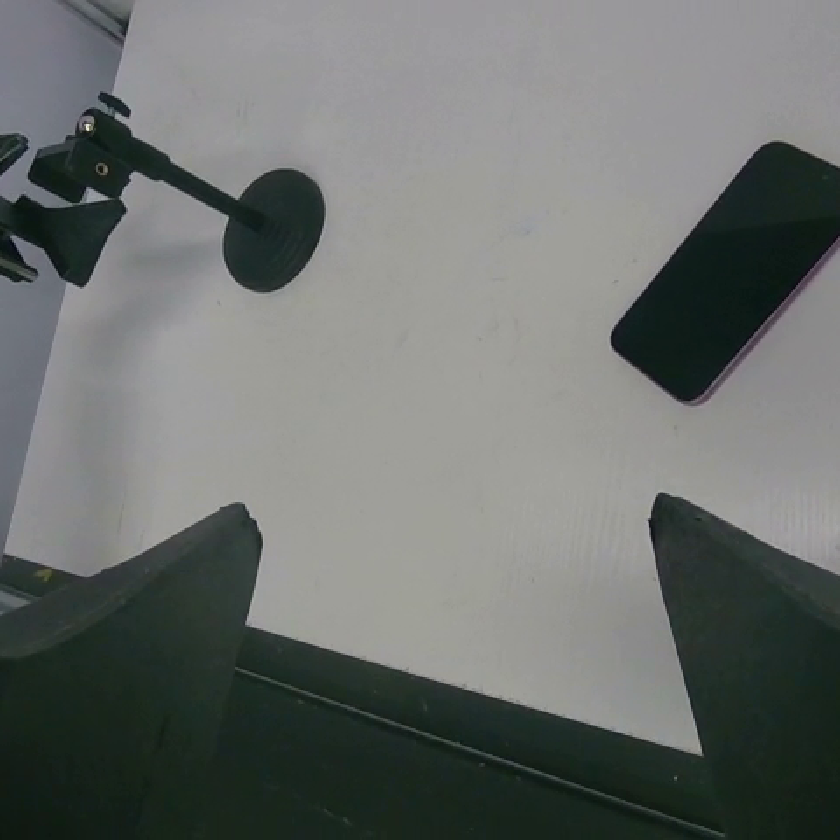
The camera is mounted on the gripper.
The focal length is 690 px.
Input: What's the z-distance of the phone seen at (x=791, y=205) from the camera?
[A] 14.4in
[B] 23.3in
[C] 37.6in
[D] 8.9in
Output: [A]
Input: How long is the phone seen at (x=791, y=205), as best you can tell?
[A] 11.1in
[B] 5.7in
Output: [B]
